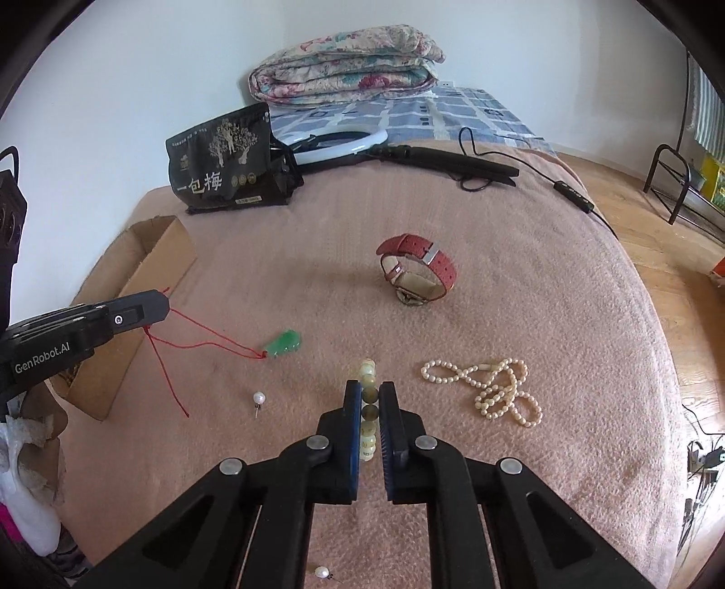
> What is the Euclidean distance between the point at 170,236 and the point at 495,210? Give it in inches.
Approximately 15.1 in.
> Need the farther of the point at 558,471 and the point at 170,236 from the camera.
That would be the point at 170,236.
> How far away from the viewer does the point at 495,210 sit? Give it in inches.
About 11.4 in from the camera.
> How far is the point at 353,118 from me, looking through this camera? Give it in inches.
26.2 in from the camera.
> I need to know which of the point at 441,301 and the point at 186,272 is farther from the camera.
Looks like the point at 186,272.
> So is the point at 560,196 further from the camera than 30 in, would you say? True or false?
False
> how far the point at 186,272 from the point at 441,301
Give it in inches.
I'd say 12.0 in.
